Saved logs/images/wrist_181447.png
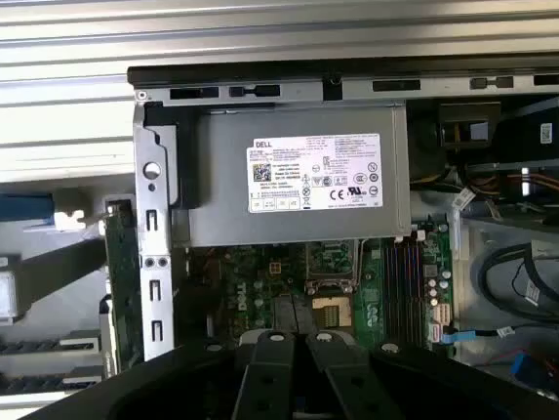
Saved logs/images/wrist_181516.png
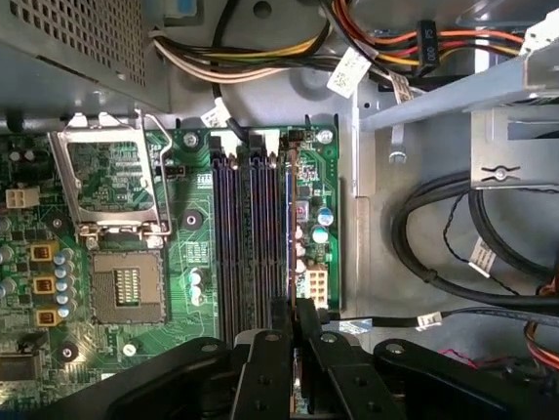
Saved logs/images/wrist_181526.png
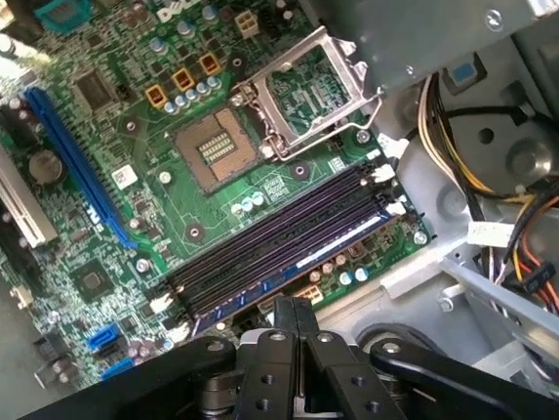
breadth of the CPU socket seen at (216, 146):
4 centimetres
